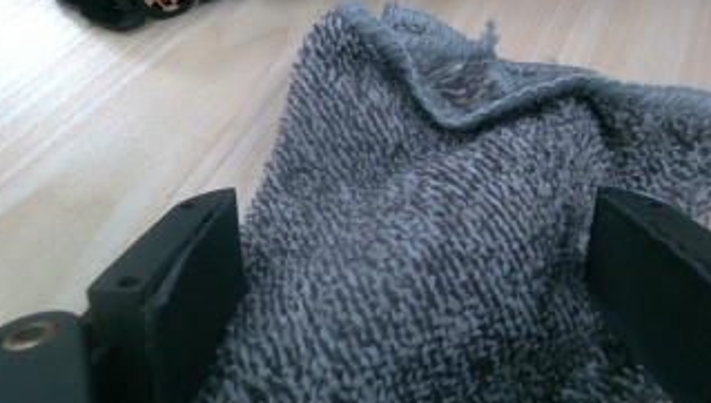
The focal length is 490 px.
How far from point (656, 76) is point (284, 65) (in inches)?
5.18

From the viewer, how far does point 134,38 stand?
0.165m

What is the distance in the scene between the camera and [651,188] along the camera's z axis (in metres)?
0.106

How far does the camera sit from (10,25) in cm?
16.5

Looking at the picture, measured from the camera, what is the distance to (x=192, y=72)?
15.8 cm

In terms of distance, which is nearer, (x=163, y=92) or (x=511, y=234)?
(x=511, y=234)

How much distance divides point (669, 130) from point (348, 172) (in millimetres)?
73

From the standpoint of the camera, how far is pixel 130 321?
0.197 feet

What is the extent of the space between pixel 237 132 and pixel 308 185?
0.165 ft

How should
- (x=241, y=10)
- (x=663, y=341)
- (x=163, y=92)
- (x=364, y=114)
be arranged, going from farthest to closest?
(x=241, y=10) → (x=163, y=92) → (x=364, y=114) → (x=663, y=341)

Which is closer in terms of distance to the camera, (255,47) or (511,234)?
(511,234)

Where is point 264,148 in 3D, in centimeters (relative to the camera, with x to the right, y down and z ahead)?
(-2.7, -1.6, 14.5)

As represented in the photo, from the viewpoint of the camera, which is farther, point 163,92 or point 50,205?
point 163,92

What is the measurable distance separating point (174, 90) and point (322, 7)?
6.2 centimetres

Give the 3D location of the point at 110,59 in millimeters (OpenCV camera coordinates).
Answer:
(-81, -47, 160)

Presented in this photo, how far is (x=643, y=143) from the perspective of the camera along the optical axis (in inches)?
4.32

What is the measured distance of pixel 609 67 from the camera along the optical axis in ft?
0.555

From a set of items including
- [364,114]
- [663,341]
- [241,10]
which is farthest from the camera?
[241,10]

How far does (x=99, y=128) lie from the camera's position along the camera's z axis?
14.6cm

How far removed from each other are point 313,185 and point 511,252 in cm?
4.5

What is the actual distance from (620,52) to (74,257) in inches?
7.47

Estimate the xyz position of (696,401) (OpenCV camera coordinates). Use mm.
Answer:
(47, 27, 65)

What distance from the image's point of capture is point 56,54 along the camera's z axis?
0.160 m
